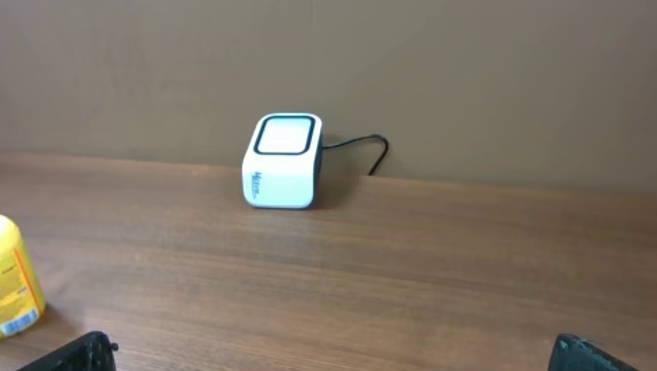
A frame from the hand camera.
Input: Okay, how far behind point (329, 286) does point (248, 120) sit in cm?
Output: Depth difference is 26.3 cm.
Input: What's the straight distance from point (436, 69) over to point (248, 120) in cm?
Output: They're about 28.2 cm apart.
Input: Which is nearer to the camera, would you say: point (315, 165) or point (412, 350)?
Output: Point (412, 350) is nearer the lens.
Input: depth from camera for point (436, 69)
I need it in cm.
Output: It's 58.1 cm away.
